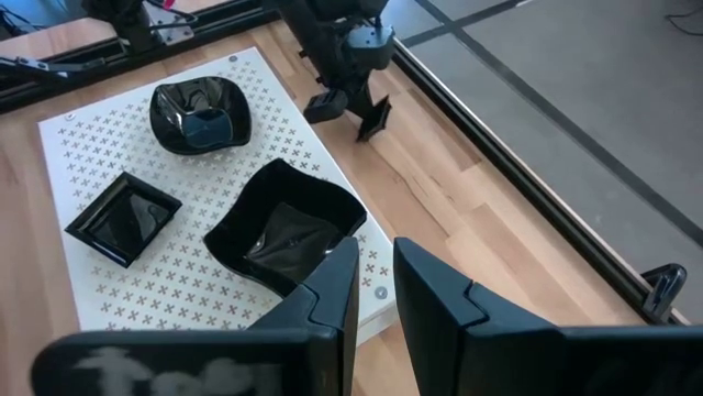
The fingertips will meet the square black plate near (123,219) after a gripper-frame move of 19.2 centimetres left, 6.2 centimetres down and 16.3 centimetres forward.
